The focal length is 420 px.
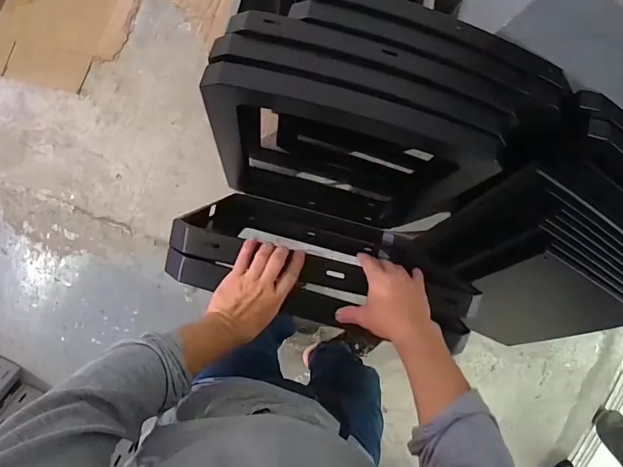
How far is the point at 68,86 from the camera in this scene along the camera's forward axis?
119.2cm

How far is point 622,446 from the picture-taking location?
1.290m

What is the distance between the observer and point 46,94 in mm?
1191

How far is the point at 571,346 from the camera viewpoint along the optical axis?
55.07 inches

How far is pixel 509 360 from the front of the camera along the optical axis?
4.531ft

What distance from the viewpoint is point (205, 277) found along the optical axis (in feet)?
1.921

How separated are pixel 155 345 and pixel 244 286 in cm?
15.6

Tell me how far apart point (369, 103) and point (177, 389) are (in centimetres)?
47.0

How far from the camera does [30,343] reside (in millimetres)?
1218

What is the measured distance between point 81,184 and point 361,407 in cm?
108.1

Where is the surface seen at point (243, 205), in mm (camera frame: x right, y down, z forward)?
(-203, -85, 1241)

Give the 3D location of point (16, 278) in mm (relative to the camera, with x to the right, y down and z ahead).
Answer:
(-1032, 148, 1208)

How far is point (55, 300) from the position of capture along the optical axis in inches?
48.70

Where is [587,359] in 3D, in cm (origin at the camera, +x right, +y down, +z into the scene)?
(113.1, 48.9, 138.1)

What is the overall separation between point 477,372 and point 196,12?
1558 mm

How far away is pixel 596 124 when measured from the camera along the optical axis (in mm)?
621
